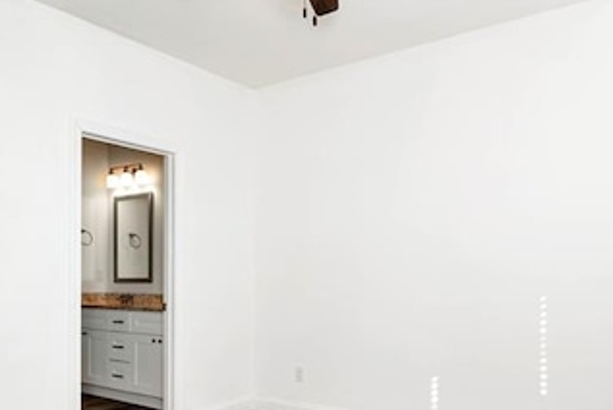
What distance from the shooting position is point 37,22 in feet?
11.0

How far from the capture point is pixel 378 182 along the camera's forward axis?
13.7ft

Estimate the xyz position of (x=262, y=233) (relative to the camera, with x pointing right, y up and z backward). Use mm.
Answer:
(-377, -246, -4762)

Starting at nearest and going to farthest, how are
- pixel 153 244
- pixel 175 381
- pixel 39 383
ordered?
pixel 39 383, pixel 175 381, pixel 153 244

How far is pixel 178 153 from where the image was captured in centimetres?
421

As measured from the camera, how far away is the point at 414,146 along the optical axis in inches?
159

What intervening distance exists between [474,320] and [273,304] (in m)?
1.67

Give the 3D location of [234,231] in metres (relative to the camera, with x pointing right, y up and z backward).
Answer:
(-0.59, -0.22, -4.65)

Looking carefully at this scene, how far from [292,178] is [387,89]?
39.9 inches

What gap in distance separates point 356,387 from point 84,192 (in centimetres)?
339

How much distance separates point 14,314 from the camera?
3078 mm

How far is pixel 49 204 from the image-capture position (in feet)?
10.9

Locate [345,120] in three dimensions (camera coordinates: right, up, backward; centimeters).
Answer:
(28, 62, -439)

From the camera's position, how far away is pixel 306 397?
4.33 metres

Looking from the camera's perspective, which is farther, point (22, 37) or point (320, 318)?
point (320, 318)

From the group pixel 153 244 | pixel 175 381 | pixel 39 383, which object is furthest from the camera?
pixel 153 244

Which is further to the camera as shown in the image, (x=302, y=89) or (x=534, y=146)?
(x=302, y=89)

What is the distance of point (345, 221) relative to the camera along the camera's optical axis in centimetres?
431

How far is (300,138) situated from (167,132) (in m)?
1.08

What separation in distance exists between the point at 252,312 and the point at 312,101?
1780 mm

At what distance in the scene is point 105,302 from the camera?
5.00 meters

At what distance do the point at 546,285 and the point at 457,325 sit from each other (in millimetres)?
610

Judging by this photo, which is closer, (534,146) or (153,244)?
(534,146)
